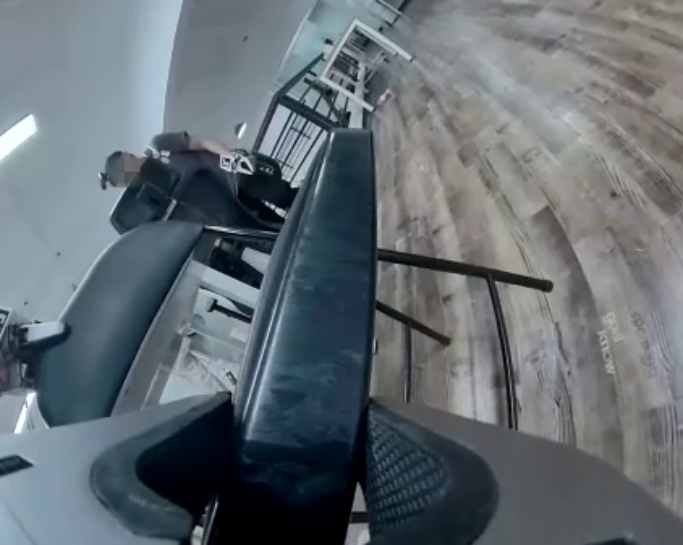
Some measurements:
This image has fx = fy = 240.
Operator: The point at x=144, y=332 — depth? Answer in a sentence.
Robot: The camera is 1.0 feet from the point at x=144, y=332.
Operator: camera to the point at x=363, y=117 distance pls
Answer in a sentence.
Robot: It's 8.4 feet away.
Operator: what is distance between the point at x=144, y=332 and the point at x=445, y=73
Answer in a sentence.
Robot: It comes to 6.6 feet.
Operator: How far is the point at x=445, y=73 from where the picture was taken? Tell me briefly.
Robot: About 4.3 feet.
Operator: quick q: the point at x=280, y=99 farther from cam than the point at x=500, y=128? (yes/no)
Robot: yes
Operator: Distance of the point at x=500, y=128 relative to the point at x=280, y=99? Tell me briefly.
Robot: Somewhere around 6.9 feet.
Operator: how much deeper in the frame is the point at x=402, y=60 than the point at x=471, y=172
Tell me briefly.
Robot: About 5.0 feet.
